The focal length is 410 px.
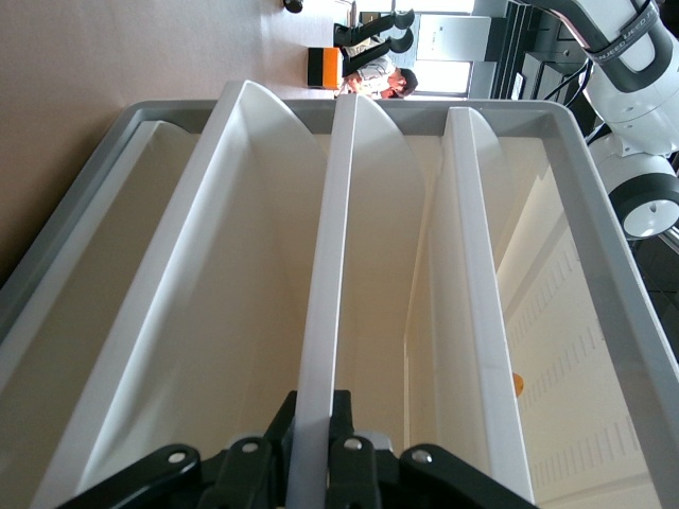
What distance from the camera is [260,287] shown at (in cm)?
28.7

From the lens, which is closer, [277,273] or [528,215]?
[528,215]

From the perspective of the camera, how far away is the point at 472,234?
181 millimetres

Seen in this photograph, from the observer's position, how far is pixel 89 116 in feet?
0.792

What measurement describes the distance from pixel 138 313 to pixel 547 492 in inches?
9.29

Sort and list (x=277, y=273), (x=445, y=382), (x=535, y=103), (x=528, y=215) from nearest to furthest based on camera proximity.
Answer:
(x=445, y=382) → (x=535, y=103) → (x=528, y=215) → (x=277, y=273)

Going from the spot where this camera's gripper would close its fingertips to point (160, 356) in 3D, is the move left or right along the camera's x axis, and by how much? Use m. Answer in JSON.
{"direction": "left", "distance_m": 0.061}

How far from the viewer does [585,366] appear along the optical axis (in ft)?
0.660

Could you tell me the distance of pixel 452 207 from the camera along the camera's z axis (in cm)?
21.4

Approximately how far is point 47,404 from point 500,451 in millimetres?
188

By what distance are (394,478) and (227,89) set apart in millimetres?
217

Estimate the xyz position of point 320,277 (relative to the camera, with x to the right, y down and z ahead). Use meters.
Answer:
(-0.009, 0.007, 0.161)

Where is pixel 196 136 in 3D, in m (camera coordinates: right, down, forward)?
(-0.100, -0.085, 0.281)

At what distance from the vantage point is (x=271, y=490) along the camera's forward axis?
0.353 ft

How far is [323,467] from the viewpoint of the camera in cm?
12.3

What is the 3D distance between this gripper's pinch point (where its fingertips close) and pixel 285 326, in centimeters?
18.2

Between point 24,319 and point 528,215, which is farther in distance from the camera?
point 528,215

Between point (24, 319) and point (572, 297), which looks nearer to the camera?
point (24, 319)

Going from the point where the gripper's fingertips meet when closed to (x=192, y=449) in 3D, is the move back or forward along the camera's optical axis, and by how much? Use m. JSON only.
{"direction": "back", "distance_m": 0.051}

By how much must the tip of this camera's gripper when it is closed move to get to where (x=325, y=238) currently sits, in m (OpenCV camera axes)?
(0.003, -0.071, 0.008)

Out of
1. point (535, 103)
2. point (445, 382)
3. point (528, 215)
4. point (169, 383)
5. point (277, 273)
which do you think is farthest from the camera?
point (277, 273)

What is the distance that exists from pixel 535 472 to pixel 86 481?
23.9 centimetres

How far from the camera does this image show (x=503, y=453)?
0.129 metres

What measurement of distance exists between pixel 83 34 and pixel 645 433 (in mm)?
334

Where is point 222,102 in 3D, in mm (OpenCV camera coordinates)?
(-68, -88, 229)

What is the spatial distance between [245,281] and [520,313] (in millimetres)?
192

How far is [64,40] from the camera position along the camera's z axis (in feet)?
0.720
